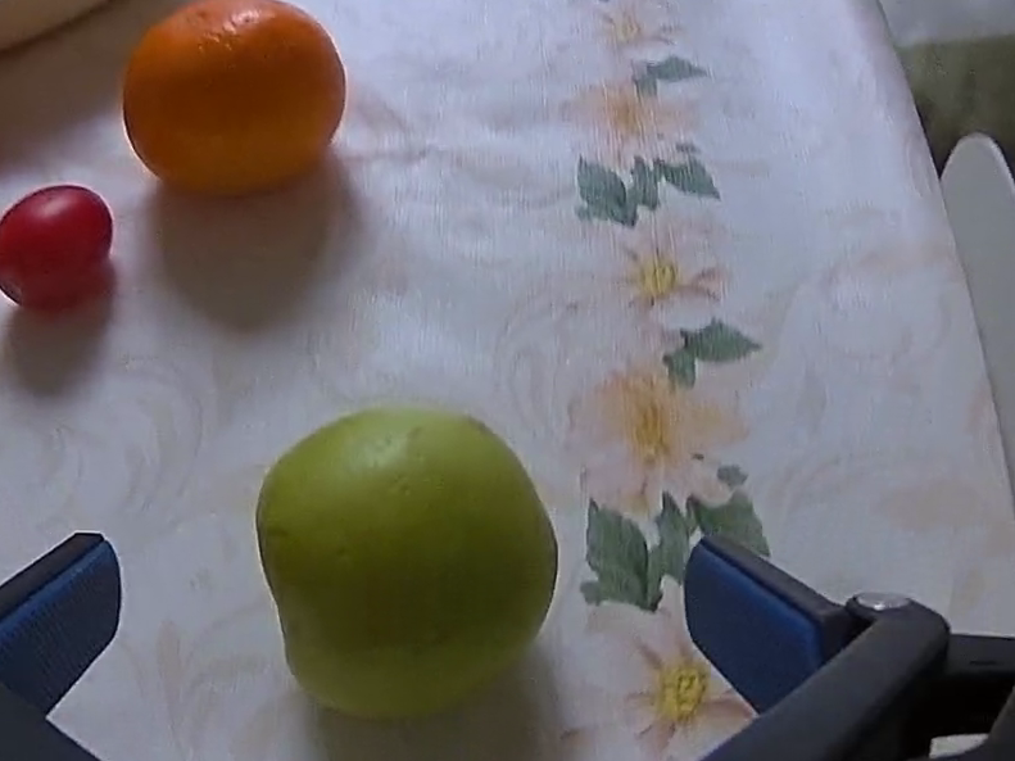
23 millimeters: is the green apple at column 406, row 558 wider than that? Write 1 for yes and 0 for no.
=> 1
